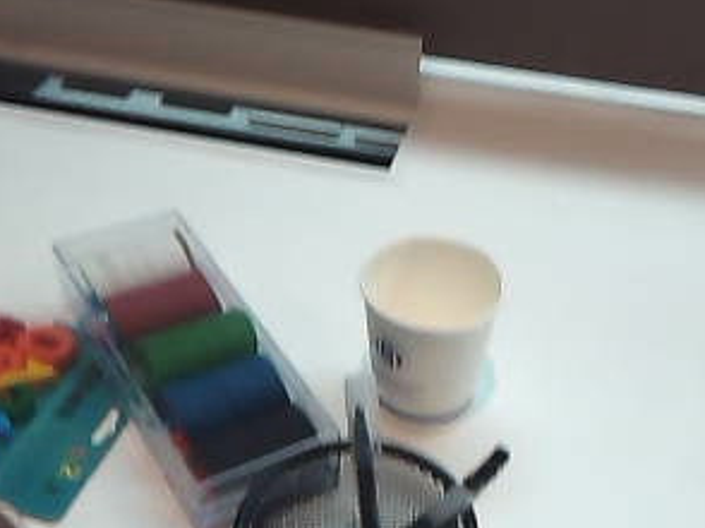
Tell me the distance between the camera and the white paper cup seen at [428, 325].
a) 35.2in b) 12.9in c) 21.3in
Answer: c
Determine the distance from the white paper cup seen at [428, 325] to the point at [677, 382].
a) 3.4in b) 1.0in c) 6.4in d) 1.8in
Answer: c
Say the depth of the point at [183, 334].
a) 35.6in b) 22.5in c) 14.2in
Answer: b
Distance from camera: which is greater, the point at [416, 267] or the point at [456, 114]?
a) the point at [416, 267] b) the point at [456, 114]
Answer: b
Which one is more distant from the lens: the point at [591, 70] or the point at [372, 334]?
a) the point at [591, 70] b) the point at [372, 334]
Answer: a
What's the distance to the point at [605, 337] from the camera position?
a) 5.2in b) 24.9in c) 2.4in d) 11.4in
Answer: b
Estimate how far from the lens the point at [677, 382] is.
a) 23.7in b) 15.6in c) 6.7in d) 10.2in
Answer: a
